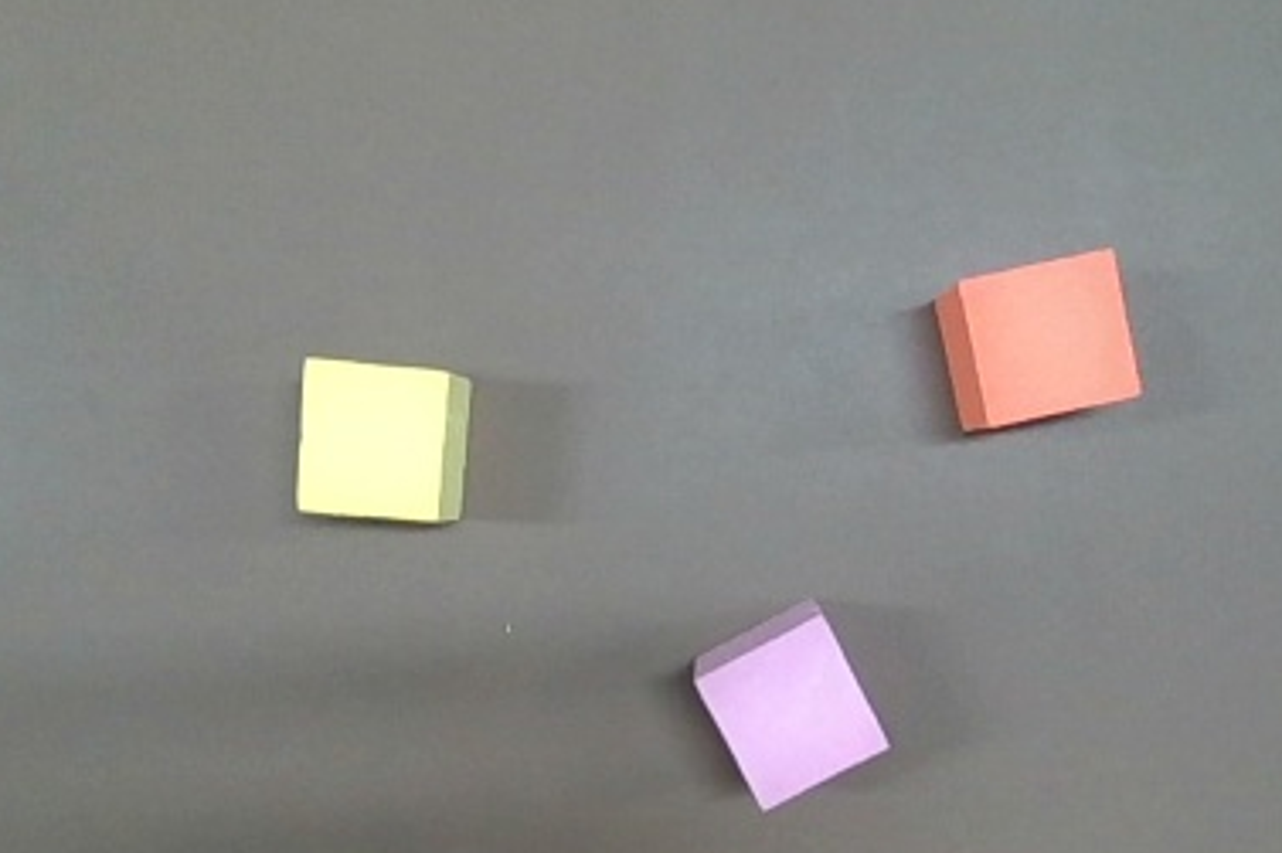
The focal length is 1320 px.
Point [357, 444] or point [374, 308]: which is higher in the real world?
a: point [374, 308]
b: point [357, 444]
b
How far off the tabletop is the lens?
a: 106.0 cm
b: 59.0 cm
b
